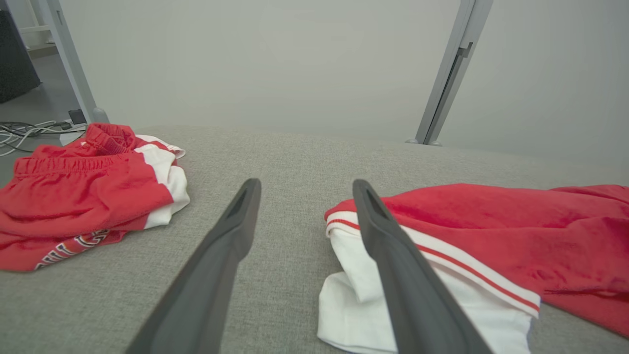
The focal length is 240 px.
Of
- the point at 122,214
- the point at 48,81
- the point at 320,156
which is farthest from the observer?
the point at 48,81

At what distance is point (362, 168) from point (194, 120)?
0.61m

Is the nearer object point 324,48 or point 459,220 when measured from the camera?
point 459,220

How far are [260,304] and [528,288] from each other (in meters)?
0.19

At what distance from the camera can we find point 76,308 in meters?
0.16

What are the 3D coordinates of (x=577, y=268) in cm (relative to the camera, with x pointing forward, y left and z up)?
(17.2, -20.2, -7.3)

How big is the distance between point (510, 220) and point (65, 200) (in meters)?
0.38

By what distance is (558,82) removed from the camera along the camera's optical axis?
1.878 feet

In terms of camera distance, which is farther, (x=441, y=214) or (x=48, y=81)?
(x=48, y=81)

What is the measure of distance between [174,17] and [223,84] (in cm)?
18.8

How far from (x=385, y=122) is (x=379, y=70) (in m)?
0.14

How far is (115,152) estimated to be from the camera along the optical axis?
26.7 centimetres

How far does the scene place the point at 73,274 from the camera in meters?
0.17

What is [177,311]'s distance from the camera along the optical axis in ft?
0.18

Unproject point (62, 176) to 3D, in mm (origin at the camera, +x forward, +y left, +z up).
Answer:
(213, 231, -4)

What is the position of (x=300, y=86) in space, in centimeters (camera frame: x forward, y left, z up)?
(64.6, 3.1, 22.9)

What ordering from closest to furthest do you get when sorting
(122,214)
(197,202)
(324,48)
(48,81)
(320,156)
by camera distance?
(122,214) → (197,202) → (320,156) → (324,48) → (48,81)

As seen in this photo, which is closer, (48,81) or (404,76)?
(404,76)

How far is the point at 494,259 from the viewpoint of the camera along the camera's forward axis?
0.17 m

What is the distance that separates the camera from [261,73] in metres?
0.64

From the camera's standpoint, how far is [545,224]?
194mm

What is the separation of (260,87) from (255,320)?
1.993 feet

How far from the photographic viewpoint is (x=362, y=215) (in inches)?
3.55
